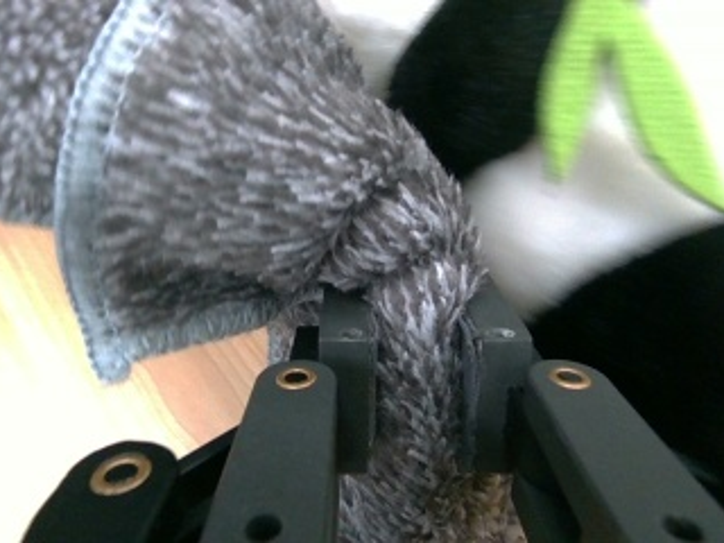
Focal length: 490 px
Estimate the camera's range to point (x=372, y=510). Reply in plain English.
I'd estimate 89mm.
Estimate the camera's range to point (x=93, y=179). Reply in plain English.
I'd estimate 76mm.
Estimate the camera's range to point (x=340, y=299). Reply in plain English.
I'd estimate 87mm.
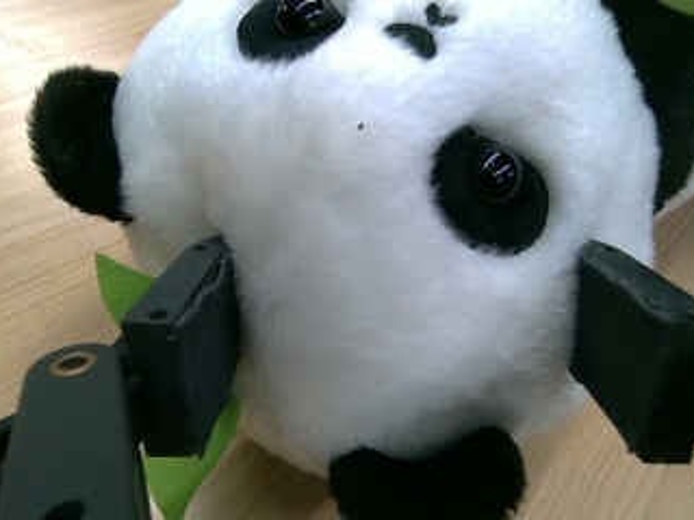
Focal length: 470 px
Estimate the camera's range to point (x=343, y=261). Reply in plain English.
I'd estimate 89mm.
Estimate the camera's range to point (x=423, y=395). Reply in plain English.
I'd estimate 91mm.
Estimate the camera's range to point (x=534, y=50). Reply in plain English.
I'd estimate 90mm.
